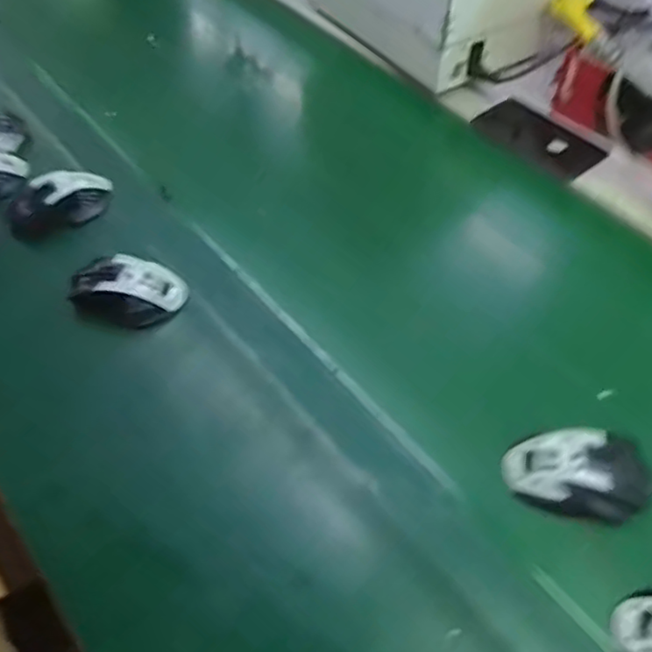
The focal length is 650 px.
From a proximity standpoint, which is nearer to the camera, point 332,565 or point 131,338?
point 332,565

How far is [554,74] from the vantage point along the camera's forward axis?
874 millimetres

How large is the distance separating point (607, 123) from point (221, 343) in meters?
0.541

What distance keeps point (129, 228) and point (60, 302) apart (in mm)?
139

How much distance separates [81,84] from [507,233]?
40.11 inches

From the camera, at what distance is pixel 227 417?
584 millimetres

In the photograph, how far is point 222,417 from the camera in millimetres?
583

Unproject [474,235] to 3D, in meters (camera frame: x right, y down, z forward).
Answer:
(0.253, -0.154, 1.103)

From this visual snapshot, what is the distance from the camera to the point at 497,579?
0.498 m

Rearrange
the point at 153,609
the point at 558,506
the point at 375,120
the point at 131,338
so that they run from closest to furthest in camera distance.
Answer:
1. the point at 153,609
2. the point at 558,506
3. the point at 131,338
4. the point at 375,120

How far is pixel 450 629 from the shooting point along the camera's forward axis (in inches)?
18.66

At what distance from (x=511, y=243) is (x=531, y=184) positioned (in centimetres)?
10.0

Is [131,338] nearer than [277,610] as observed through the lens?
No

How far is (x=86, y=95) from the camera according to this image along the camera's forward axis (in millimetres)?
1485

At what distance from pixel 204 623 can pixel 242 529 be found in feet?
0.240

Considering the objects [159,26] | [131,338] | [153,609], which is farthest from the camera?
[159,26]

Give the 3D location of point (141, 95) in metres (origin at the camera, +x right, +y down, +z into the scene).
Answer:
(-0.436, -0.546, 1.547)

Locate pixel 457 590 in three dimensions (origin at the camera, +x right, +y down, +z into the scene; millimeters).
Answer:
(102, 204, 492)

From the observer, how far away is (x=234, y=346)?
2.104 ft

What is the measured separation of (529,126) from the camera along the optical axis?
103.0 centimetres

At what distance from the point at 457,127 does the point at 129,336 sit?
1.843ft

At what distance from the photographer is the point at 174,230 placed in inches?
29.36

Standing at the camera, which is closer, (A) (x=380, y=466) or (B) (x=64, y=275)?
(A) (x=380, y=466)
